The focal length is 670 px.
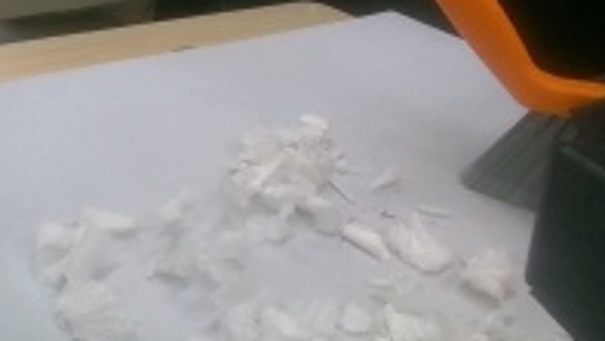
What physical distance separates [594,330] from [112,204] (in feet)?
0.841

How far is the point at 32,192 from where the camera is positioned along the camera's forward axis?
308 mm

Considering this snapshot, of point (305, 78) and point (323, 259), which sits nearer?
point (323, 259)

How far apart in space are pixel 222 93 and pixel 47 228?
194mm

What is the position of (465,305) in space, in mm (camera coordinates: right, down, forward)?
(69, 59, 316)

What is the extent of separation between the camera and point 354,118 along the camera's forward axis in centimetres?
46.3

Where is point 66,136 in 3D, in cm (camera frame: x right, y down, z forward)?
(-13.3, -1.9, 35.9)

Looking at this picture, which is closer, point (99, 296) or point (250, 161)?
point (99, 296)

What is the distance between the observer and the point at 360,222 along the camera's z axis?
13.97 inches

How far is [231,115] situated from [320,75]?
116 mm

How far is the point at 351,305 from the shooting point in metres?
0.296

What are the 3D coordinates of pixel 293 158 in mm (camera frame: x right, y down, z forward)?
(-7, -7, 392)

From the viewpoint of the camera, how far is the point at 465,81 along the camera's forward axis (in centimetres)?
57.2

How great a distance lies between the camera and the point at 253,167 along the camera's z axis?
0.377 metres

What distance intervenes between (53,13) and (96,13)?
147mm

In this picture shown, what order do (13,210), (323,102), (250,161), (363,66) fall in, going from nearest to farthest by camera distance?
(13,210), (250,161), (323,102), (363,66)

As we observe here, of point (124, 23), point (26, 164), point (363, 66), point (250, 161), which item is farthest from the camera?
point (124, 23)

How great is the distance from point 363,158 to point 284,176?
0.204 feet

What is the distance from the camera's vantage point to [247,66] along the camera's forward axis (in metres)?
0.507

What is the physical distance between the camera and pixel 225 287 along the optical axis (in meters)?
0.285

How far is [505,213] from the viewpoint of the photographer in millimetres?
399

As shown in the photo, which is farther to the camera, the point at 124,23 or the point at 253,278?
the point at 124,23

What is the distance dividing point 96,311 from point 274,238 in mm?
99
